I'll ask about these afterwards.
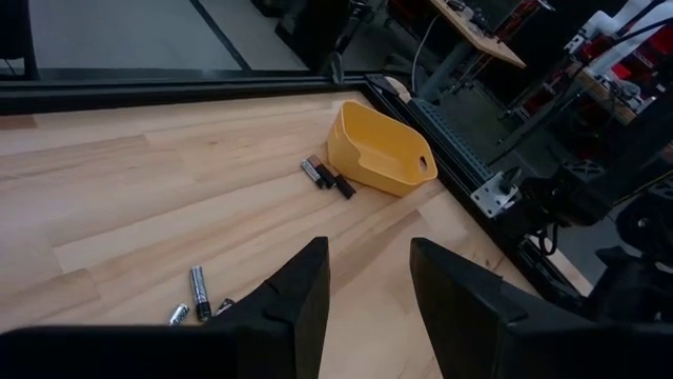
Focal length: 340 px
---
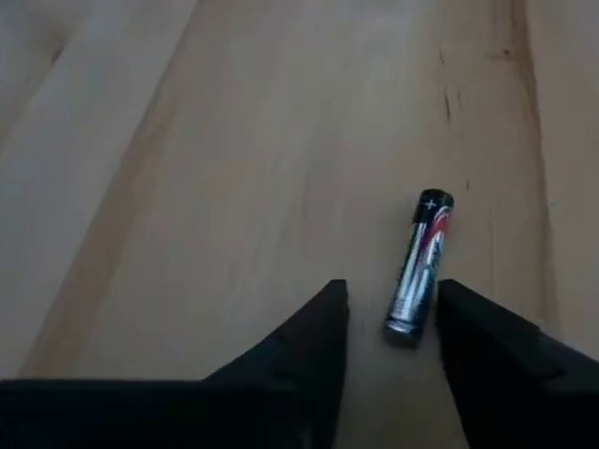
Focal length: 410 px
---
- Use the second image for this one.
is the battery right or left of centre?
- Right
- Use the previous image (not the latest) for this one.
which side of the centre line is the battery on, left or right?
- Left
